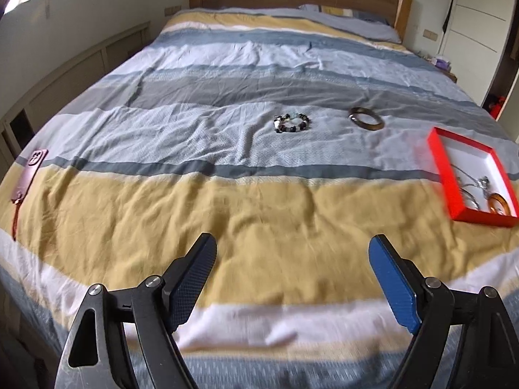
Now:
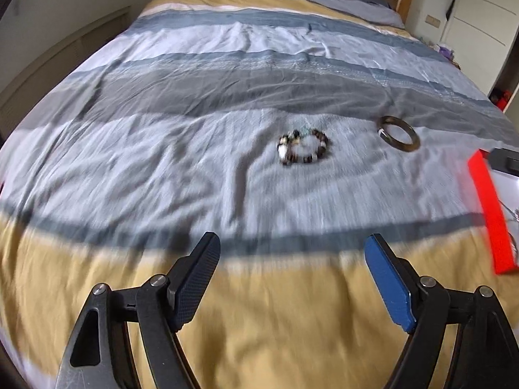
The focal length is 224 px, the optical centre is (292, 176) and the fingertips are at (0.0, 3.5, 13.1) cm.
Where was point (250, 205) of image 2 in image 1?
[254, 152]
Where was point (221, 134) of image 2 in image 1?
[237, 116]
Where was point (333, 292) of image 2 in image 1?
[301, 196]
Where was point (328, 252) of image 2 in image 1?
[301, 176]
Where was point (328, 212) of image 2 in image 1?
[303, 157]
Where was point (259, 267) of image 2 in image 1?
[256, 180]
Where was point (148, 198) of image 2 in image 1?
[188, 147]
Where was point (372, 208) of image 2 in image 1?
[334, 156]
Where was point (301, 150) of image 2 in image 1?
[289, 125]
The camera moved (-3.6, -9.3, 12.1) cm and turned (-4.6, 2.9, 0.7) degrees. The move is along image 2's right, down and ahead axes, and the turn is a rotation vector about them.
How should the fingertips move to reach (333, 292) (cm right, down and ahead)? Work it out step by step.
Same point in image 1: (301, 196)
Lens distortion: too large to triangulate
Estimated depth ≈ 16.6 cm
Right of the camera ≈ 3.4 cm
Down from the camera ≈ 9.7 cm
From the fingertips = (right, down, depth) - fingertips = (3.4, 9.7, 16.6) - (0.0, 3.5, 13.1) = (3.4, 6.2, 3.5) cm
Between the fingers? no
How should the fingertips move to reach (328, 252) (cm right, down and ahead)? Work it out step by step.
Same point in image 1: (301, 176)
Lens distortion: small
Corrected for the turn = (301, 176) rotated by (4.6, -2.9, -0.7) degrees = (290, 158)
Parallax in y = 158 - 252 = -94 px
Pixels from centre = 158 - 176 = -18 px
Depth = (focal length * move down - pixels from centre * move ahead) / parallax = (224 * (-9.3) - (-18) * 12.1) / (-94) = (-2083.2 - (-217.8)) / (-94) = -1865.4 / (-94) = 19.8 cm
Right of the camera ≈ 3.3 cm
Down from the camera ≈ 7.1 cm
From the fingertips = (right, down, depth) - fingertips = (3.3, 7.1, 19.8) - (0.0, 3.5, 13.1) = (3.3, 3.6, 6.7) cm
Between the fingers? no
